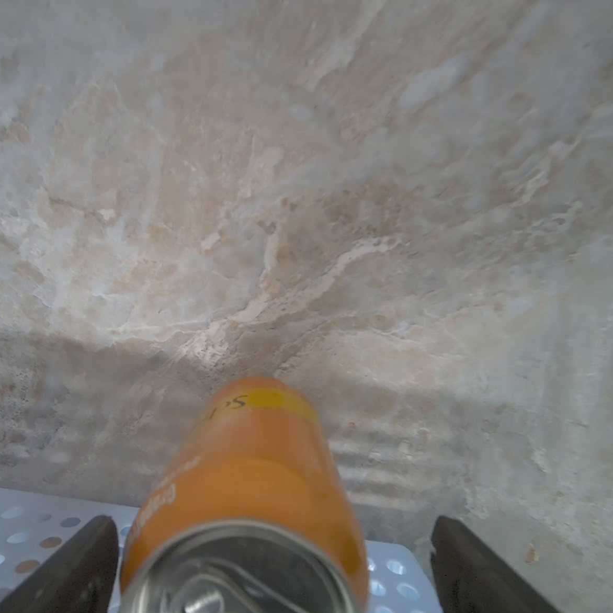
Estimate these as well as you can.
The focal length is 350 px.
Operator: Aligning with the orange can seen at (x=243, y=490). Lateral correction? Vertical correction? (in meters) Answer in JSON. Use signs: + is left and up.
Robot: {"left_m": 0.008, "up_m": 0.019}
